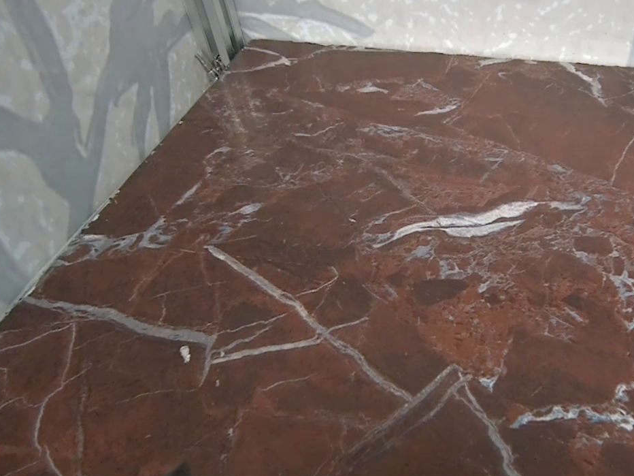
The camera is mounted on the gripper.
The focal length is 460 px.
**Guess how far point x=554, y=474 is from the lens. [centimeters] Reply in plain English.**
Roughly 15.9 centimetres.

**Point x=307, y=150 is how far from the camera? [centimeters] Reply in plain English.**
Its depth is about 32.1 centimetres.

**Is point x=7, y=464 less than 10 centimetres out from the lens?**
no

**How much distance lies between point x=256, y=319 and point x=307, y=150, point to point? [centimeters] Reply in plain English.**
It comes to 12.8 centimetres.

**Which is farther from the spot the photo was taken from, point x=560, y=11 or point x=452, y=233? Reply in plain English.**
I'd go with point x=560, y=11.

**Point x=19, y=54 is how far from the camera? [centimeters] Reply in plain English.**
I'd say 33.2 centimetres.

